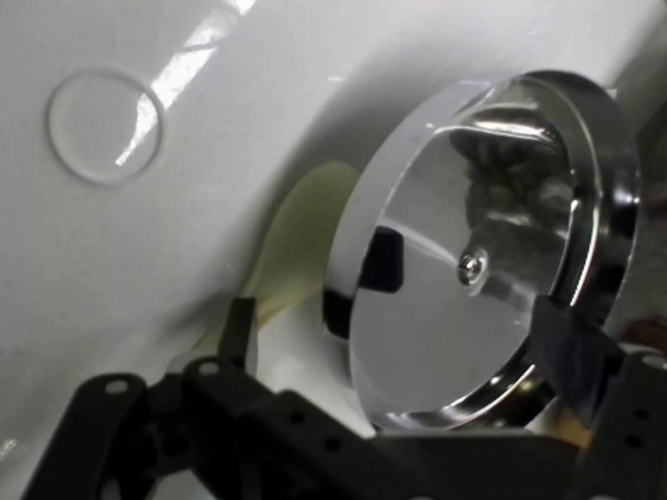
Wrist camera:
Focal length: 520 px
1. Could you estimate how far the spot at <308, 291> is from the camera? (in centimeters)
~17.0 cm
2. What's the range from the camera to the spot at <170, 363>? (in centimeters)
~14.9 cm
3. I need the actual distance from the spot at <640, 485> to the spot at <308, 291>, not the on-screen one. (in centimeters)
~10.8 cm
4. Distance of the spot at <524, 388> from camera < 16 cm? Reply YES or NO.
NO
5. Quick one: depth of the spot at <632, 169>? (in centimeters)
~19.7 cm
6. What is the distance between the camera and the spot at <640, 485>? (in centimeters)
~7.6 cm
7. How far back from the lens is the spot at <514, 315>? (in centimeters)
~21.3 cm
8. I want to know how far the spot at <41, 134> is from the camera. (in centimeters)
~11.8 cm
